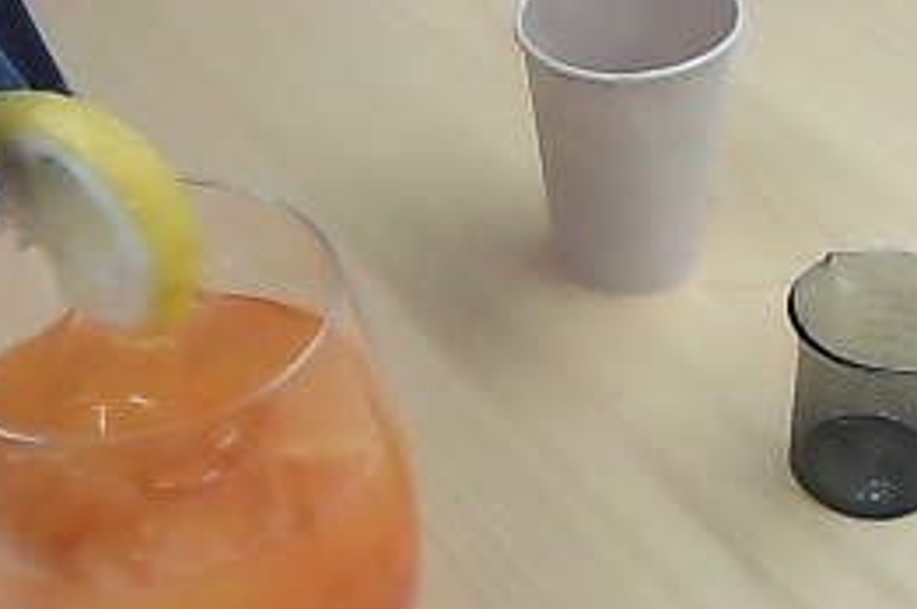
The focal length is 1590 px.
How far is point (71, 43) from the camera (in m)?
0.692
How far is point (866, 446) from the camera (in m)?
0.466
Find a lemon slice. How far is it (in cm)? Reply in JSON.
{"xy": [99, 204], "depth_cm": 24.7}
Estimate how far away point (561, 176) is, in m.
0.537
